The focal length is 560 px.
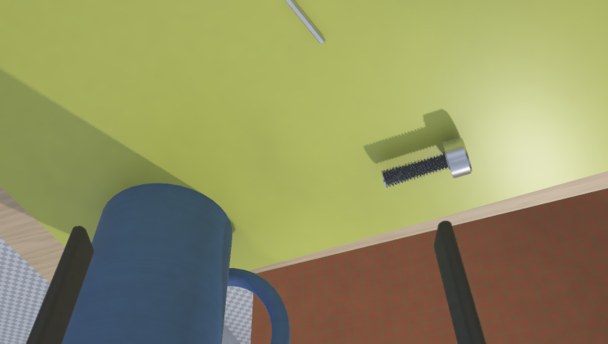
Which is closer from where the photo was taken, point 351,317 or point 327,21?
point 327,21

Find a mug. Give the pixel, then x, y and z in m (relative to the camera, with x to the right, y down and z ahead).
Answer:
[163, 273], at (-0.064, 0.046, 0.254)

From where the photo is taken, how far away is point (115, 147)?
279mm

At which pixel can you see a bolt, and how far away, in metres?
[448,159], 0.267 metres

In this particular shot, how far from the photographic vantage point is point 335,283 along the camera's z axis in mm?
692

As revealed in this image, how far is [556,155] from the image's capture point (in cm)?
28.9

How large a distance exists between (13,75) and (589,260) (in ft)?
1.885

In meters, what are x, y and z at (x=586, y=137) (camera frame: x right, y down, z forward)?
(0.142, -0.017, 0.281)

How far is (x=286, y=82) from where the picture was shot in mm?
256

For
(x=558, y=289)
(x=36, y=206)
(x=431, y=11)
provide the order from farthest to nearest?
(x=558, y=289), (x=36, y=206), (x=431, y=11)

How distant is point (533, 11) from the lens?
0.772 feet

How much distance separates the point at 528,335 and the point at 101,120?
1.567ft

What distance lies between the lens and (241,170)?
0.291 meters

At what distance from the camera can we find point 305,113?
0.268 metres

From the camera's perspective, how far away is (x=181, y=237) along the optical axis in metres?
0.273

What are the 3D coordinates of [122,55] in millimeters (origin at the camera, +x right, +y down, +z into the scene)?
(-79, -51, 245)

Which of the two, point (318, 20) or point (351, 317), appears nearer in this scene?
point (318, 20)

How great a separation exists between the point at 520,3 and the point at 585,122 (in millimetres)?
79

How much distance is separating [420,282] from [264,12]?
19.14 inches
